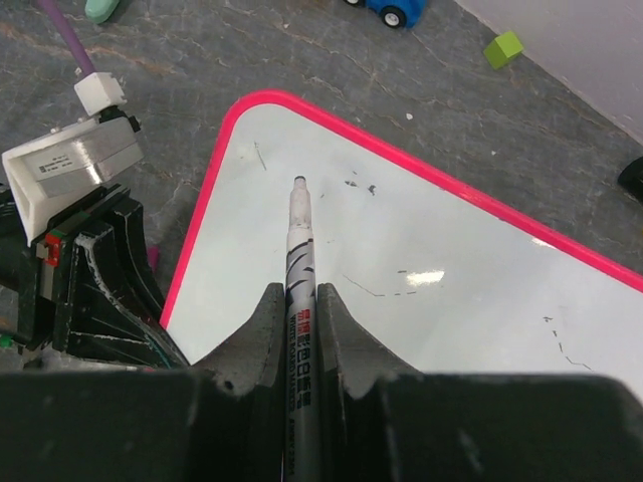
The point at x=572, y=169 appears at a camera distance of 47.8 centimeters.
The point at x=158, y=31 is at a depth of 42.2 centimeters.
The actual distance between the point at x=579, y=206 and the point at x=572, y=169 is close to 4.2 centimeters.
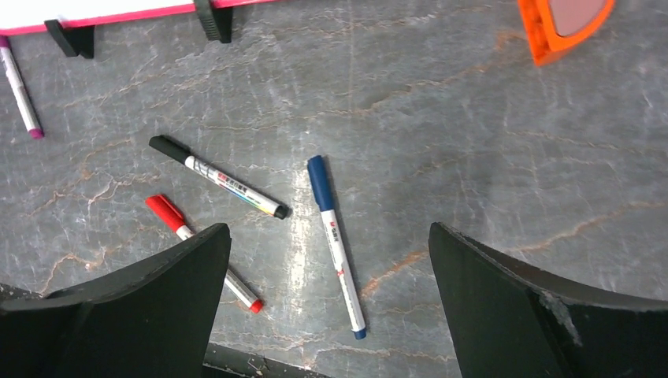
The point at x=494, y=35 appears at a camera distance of 22.6 centimeters.
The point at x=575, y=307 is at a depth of 6.0 centimeters.
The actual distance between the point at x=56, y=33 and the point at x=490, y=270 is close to 38.1 centimeters.
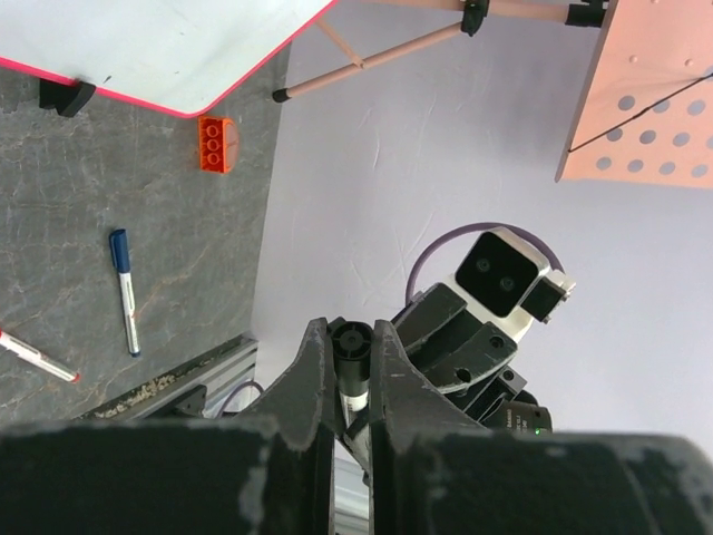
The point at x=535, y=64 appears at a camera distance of 75.3 centimeters.
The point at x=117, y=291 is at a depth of 46.8 centimeters.
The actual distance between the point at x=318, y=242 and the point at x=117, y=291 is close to 41.6 centimeters.
